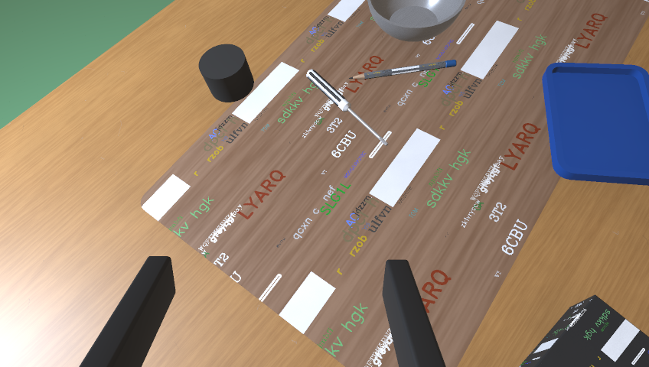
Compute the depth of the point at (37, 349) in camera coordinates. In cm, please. about 33.6 centimeters
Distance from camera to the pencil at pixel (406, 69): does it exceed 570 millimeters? no
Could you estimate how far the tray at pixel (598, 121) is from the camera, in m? about 0.375 meters
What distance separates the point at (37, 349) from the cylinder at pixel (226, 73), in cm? about 29.0 centimeters
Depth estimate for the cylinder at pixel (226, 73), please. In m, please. about 0.408 meters
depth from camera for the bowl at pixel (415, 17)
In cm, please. about 46.2 centimeters
